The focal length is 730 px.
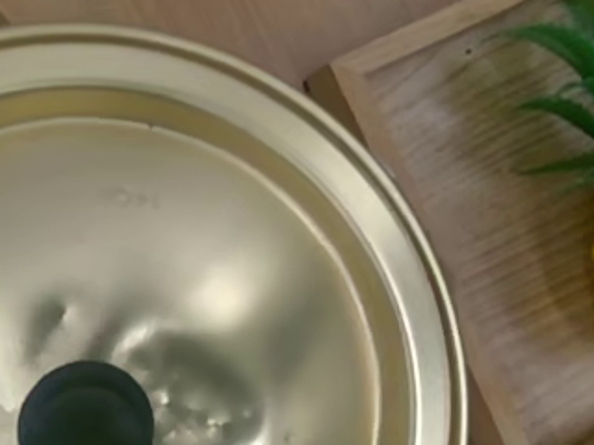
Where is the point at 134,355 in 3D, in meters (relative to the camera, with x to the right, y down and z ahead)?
(-0.035, 0.029, 0.152)

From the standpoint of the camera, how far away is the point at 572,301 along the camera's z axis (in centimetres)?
25.7

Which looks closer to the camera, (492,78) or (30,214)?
(30,214)

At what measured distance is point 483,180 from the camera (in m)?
0.251

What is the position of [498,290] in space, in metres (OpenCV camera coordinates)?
(0.068, 0.023, 0.250)

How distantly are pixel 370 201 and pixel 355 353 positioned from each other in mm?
36

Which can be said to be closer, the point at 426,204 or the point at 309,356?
the point at 309,356

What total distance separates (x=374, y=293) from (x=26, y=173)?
0.273 ft

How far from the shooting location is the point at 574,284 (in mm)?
258

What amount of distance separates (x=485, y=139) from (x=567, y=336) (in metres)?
0.074

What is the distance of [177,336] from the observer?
156mm

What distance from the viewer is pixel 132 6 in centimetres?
23.2

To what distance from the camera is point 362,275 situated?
0.560 ft

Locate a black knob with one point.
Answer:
[86, 436]

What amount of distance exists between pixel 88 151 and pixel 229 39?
0.094 meters

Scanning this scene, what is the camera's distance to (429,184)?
246 mm

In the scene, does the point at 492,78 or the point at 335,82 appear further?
the point at 492,78

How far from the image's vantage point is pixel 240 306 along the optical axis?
162 millimetres
